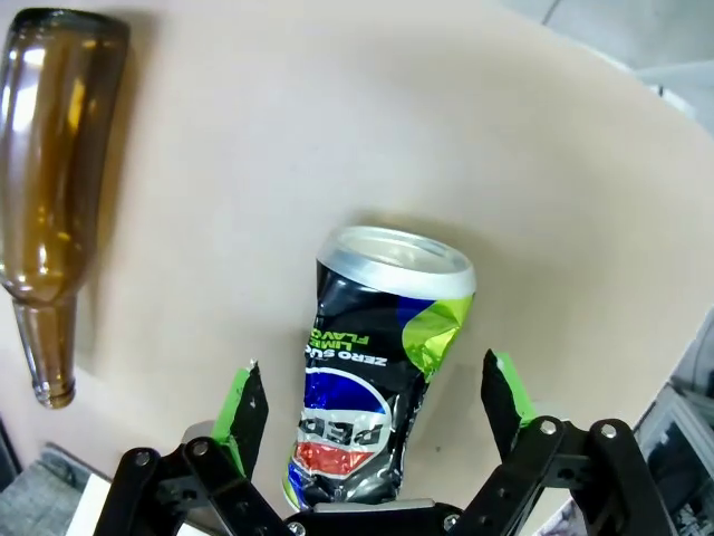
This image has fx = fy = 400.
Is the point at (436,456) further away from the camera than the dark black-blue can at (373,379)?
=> Yep
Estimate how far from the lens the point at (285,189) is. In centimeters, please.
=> I'd estimate 15.0 centimeters.
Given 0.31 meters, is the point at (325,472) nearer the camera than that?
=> Yep
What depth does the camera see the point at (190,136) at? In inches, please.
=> The point at (190,136) sits about 5.8 inches away.
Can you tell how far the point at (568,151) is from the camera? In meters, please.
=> I'd estimate 0.130 meters.
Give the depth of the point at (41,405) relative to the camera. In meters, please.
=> It's roughly 0.230 meters from the lens.
